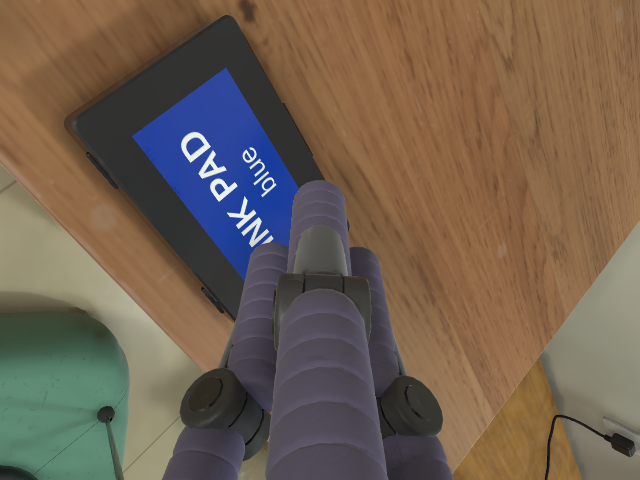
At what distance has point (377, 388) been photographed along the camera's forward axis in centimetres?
10.3

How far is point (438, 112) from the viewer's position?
0.28 meters

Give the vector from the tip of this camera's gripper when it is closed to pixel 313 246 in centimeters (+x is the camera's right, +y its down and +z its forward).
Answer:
(0.0, -0.6, -3.1)

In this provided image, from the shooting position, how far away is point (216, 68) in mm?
184

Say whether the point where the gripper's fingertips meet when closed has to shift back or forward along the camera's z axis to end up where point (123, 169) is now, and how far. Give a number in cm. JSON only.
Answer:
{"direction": "forward", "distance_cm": 4.2}

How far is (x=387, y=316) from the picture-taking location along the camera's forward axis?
12.2 centimetres

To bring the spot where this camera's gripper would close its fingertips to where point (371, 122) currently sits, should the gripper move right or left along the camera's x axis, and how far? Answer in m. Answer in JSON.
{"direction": "right", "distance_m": 0.028}

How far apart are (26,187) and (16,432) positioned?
0.76 m

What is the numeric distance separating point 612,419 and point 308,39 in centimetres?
108.0

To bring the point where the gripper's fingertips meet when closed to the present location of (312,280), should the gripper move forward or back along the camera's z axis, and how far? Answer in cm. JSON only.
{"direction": "back", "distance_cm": 4.6}

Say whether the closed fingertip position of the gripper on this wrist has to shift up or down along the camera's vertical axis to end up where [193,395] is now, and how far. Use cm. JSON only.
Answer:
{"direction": "down", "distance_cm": 2.5}

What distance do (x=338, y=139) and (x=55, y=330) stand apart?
770 mm

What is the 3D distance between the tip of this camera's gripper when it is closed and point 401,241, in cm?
16.5

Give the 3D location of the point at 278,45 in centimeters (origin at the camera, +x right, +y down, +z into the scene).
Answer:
(-1.8, -8.5, 21.6)

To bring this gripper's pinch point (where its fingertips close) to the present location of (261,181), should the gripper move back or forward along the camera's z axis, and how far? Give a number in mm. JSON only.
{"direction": "forward", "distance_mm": 75}

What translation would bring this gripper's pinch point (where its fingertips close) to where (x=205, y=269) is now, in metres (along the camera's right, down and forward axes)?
(-0.045, 0.005, 0.069)

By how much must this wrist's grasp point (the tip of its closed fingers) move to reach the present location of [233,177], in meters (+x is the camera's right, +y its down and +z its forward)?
(-0.034, -0.032, 0.067)

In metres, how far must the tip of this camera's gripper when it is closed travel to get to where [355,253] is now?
0.01

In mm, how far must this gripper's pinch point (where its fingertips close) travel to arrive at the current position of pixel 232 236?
81

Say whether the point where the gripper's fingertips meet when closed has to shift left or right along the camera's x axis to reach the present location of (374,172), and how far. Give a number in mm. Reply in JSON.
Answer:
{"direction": "right", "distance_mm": 30}
